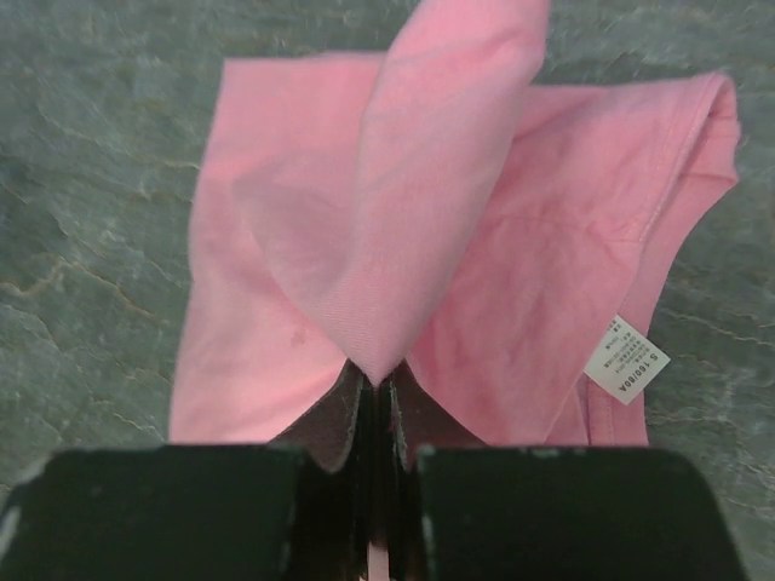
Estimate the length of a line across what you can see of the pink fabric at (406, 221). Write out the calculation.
Real size: about 24.6 cm
Endpoints: (192, 220), (694, 223)
Size in pixels = sqrt((694 - 192)^2 + (223 - 220)^2) = 502 px
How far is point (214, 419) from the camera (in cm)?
22.2
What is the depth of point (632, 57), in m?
0.23
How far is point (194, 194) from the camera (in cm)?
28.4
